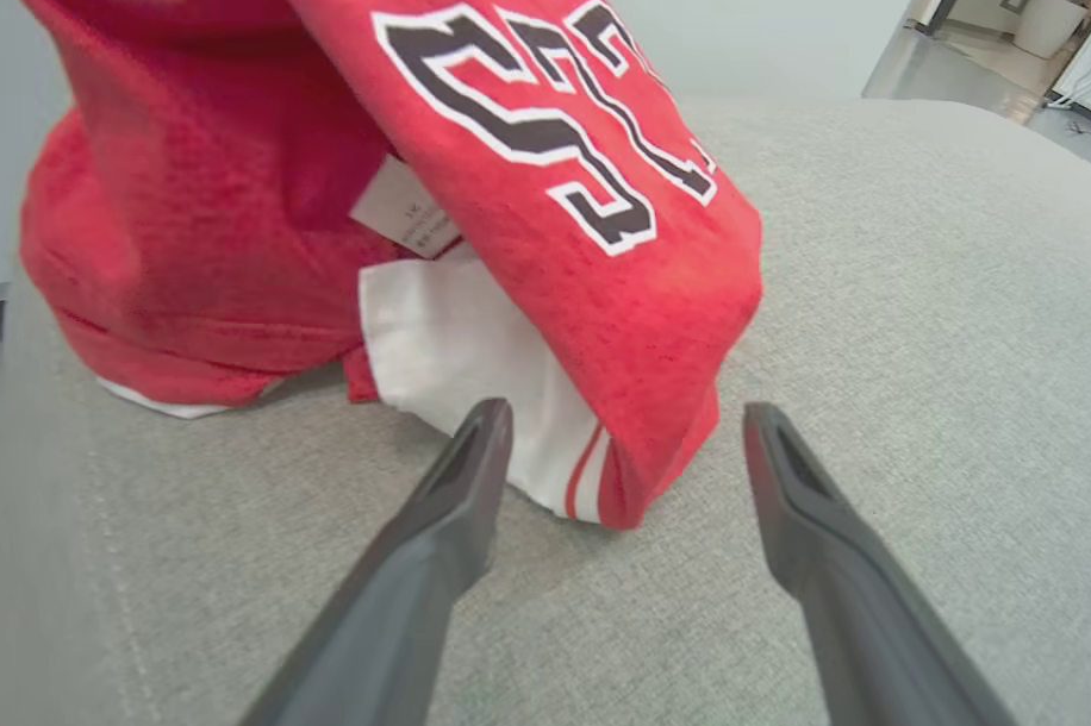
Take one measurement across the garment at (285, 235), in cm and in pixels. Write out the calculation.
True size ≈ 22.5 cm
Opposite edges: (23, 235), (759, 235)
Apparent size = 759 - 23 = 736 px
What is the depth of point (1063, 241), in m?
0.451
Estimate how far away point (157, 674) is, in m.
0.154
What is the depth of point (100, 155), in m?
0.139
